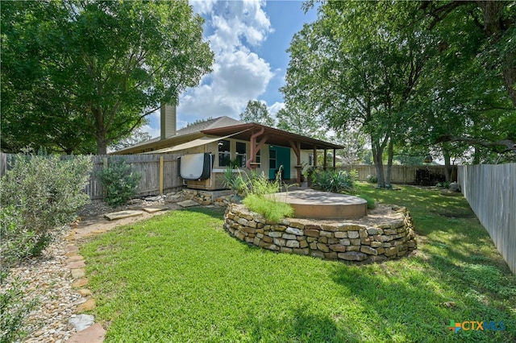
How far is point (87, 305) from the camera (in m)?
2.350
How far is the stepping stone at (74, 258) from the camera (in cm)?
352.1
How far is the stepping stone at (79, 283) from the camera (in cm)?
281.1
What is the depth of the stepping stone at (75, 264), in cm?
329.3
